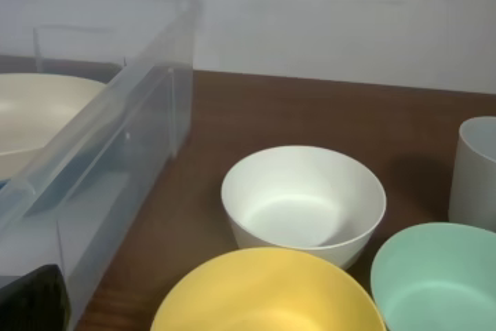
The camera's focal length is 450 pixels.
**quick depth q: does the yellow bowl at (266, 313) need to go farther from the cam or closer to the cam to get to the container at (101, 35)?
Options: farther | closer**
farther

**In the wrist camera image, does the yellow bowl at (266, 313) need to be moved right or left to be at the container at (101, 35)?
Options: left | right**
left

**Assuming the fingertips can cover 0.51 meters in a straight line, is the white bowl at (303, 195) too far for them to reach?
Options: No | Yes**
No

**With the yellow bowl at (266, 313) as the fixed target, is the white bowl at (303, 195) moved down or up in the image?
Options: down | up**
down

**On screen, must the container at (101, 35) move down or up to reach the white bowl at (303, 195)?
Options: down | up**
down

